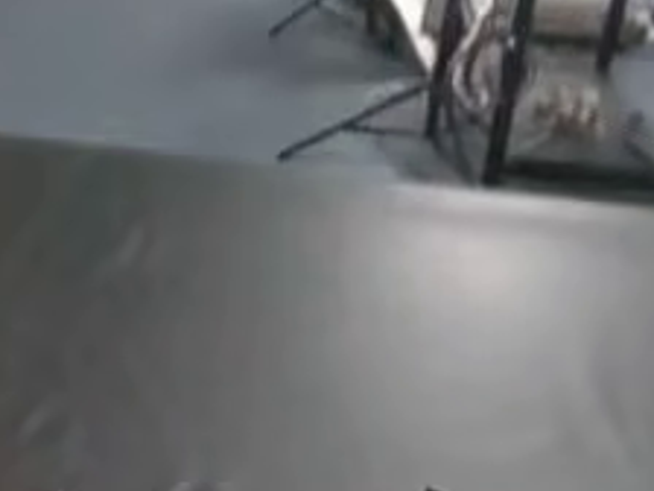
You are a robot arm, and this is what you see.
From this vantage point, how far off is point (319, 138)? 2.39 meters
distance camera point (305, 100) 2.78 meters
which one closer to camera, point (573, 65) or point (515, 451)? Point (515, 451)
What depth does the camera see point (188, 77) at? 2.88 meters
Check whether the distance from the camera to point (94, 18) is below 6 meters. Yes
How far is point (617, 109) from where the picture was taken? 2.89 meters
